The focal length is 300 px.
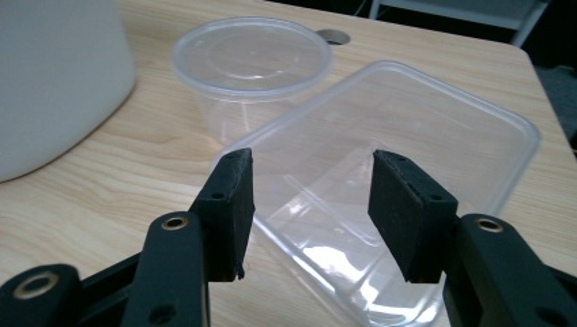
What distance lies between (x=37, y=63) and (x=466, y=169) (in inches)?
12.55

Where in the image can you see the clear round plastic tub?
(252,67)

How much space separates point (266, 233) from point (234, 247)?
114 mm

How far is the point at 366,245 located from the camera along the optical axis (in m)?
0.189

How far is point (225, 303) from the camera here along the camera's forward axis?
0.533ft

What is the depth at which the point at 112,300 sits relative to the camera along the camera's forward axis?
0.060 m

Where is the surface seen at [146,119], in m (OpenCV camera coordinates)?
(-0.127, -0.039, 0.264)

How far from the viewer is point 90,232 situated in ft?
0.614

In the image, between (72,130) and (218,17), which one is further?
(218,17)

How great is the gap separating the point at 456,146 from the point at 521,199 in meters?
0.063

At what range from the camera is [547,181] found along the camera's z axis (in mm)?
235

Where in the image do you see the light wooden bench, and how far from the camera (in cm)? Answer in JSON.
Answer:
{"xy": [87, 198], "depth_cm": 20.5}

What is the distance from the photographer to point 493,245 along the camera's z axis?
0.062m

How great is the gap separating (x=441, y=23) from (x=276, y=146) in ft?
6.314

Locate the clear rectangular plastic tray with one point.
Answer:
(436,123)

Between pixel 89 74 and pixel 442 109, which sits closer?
pixel 89 74

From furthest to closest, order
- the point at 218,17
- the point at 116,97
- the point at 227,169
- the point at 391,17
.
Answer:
the point at 391,17, the point at 218,17, the point at 116,97, the point at 227,169

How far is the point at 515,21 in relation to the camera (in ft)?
4.732

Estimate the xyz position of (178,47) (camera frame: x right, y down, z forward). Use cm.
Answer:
(-8.2, -8.7, 22.1)

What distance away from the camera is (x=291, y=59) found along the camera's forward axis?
22.5 centimetres
